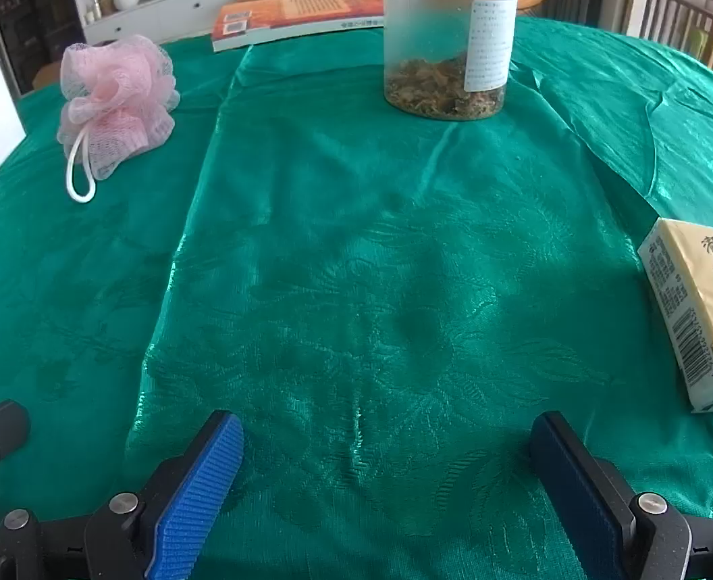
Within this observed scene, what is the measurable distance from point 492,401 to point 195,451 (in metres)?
0.087

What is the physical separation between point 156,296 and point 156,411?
53 millimetres

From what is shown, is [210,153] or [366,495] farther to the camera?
[210,153]

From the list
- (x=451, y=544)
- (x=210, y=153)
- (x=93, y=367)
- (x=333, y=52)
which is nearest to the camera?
(x=451, y=544)

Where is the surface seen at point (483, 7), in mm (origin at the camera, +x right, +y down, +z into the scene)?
(68, -159, 187)

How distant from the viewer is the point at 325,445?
0.117 metres

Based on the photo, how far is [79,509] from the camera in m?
0.102

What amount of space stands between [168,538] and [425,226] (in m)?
0.150

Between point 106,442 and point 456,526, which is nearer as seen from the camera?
point 456,526

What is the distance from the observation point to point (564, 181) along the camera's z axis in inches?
7.61

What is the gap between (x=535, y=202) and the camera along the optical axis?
0.183 m

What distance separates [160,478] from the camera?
0.079 meters

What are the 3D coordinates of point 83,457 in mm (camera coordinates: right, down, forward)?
(-97, 57, 115)

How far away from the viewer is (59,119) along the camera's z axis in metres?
0.333

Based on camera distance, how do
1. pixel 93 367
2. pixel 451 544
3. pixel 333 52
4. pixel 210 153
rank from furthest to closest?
pixel 333 52 → pixel 210 153 → pixel 93 367 → pixel 451 544

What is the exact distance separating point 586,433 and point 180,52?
0.528 metres

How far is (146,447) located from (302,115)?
215mm

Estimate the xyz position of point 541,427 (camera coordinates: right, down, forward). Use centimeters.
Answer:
(5.0, 3.7, 10.0)

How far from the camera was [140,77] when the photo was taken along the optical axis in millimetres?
196

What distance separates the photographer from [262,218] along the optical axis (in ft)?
0.609

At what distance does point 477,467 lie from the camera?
108 millimetres

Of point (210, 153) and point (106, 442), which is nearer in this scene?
point (106, 442)

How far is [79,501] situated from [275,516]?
7.2cm
